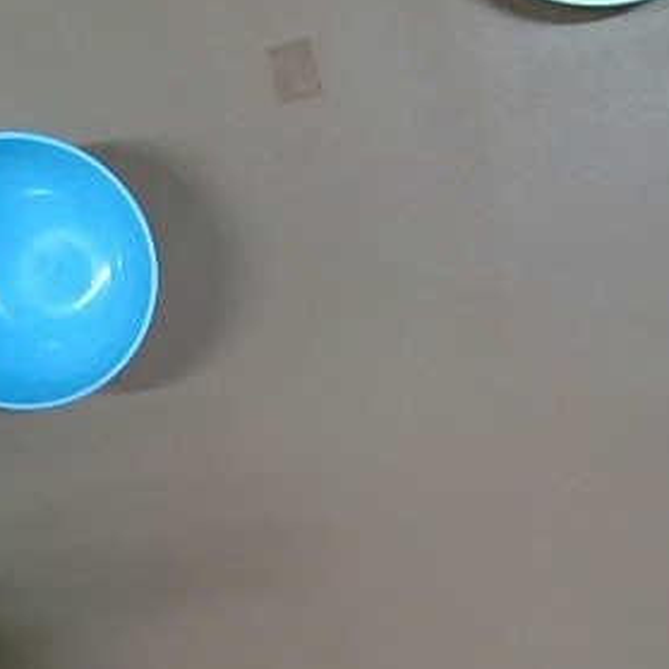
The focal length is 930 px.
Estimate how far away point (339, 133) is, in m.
0.502
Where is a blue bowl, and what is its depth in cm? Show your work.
Pixel: (15, 248)
Endpoints: (17, 133), (17, 408)
Size in pixels = 408 − 133 = 275 px
Physical size ≈ 13.6 cm
Distance = focal length × physical size / size in pixels = 930 × 13.6 / 275 = 46.0 cm
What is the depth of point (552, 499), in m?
0.540
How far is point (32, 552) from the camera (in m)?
0.531
